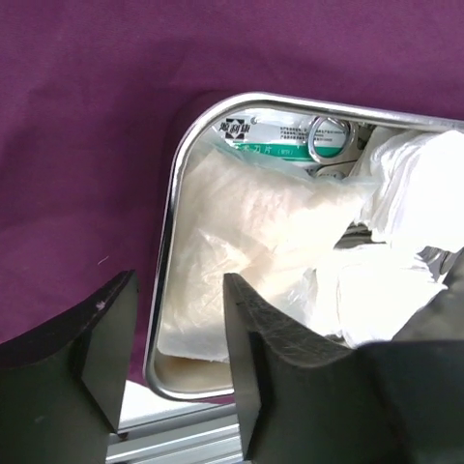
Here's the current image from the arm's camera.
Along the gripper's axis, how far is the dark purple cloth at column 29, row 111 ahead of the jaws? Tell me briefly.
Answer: Around 52 mm to go.
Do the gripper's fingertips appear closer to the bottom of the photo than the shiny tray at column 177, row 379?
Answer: No.
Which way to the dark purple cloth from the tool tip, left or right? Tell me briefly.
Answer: From what I can see, left.
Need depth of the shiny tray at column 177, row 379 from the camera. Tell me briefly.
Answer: It's about 204 mm away.
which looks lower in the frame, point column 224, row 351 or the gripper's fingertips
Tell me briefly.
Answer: Point column 224, row 351 is lower in the frame.
